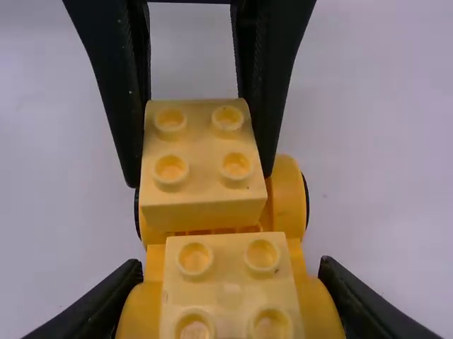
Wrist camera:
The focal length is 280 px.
how far r the fingers from the light yellow block at (228, 287)
[A] 1.8 cm
[B] 3.0 cm

[B]

